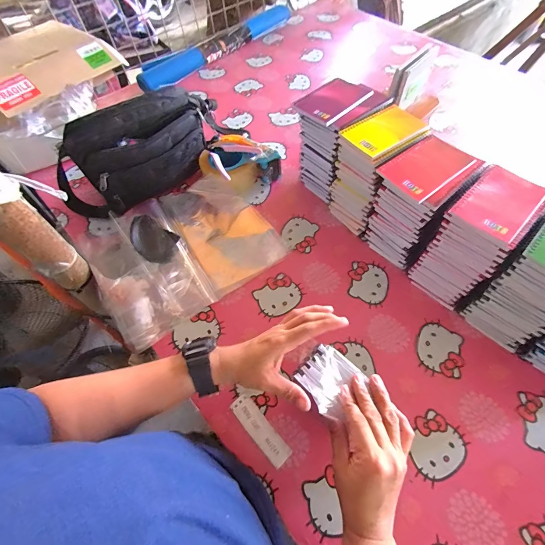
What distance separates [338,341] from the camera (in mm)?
511

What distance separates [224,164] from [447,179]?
0.425 metres

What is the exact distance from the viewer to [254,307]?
54.9cm

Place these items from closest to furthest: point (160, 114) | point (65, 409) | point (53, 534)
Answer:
point (53, 534), point (65, 409), point (160, 114)

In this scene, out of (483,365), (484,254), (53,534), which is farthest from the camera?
(483,365)

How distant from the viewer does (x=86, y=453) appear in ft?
0.694

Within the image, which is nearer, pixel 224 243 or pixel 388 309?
pixel 388 309

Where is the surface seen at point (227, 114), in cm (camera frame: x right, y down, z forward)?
(-12.3, -43.1, 84.1)

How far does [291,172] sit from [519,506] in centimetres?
67.7

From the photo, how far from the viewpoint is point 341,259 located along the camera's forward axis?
1.943ft

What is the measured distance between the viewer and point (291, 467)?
42.7 cm

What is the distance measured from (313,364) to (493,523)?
0.310 m

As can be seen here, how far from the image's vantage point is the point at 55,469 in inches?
7.55

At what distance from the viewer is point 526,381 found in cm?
47.0

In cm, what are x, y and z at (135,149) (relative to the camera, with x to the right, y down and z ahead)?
(-25.5, -22.8, 57.3)

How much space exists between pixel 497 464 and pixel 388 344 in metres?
0.203

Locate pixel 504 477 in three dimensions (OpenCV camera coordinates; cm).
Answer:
(30.9, 27.4, 41.2)

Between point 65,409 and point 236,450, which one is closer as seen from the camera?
point 65,409

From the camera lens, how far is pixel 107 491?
0.191 meters

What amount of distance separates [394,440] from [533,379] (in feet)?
1.047

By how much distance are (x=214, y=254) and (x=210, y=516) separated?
418 mm

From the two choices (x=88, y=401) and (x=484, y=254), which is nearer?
(x=88, y=401)

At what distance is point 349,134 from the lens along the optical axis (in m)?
0.515
